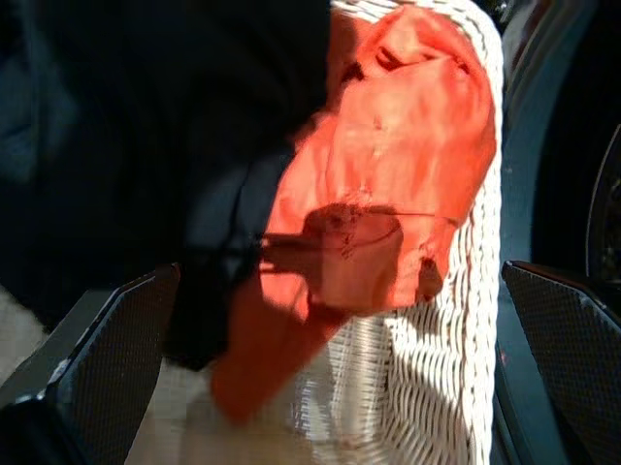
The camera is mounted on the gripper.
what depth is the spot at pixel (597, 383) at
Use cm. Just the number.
7.4
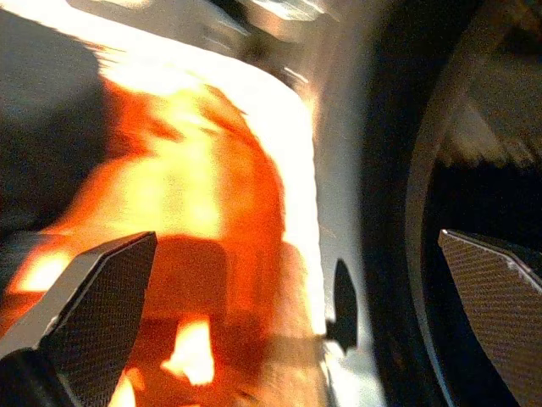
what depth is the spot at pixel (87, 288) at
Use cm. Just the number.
6.8
